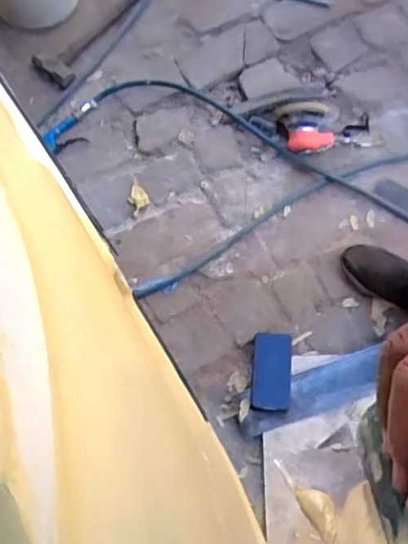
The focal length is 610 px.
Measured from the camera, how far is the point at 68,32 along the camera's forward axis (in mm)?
1490

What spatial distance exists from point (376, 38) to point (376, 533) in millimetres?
1336

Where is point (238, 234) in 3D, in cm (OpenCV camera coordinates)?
(7.3, -7.9, 127.6)

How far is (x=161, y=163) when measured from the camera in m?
1.35

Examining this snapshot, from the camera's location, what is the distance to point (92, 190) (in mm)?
1327

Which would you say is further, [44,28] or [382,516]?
[44,28]

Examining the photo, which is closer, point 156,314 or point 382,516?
point 382,516

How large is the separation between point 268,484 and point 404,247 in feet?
1.83

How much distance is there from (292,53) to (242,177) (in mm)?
344

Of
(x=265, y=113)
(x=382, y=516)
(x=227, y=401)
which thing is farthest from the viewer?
(x=265, y=113)

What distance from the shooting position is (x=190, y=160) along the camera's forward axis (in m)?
1.35

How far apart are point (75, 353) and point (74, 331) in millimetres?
26

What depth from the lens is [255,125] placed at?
1.34m

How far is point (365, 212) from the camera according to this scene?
1.27 m

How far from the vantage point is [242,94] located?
1.39m

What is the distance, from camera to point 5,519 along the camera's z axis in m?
0.35

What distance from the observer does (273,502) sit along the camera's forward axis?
1.09 meters

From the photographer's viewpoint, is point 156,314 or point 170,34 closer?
point 156,314

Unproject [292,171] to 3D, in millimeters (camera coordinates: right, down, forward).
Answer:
(193, -219, 1313)

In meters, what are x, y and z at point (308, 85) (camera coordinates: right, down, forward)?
(0.241, -0.429, 1.383)

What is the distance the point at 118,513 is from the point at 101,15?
1381mm

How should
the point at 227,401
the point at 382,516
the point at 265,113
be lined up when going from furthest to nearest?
the point at 265,113
the point at 227,401
the point at 382,516

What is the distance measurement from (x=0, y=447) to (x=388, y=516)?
0.23 metres
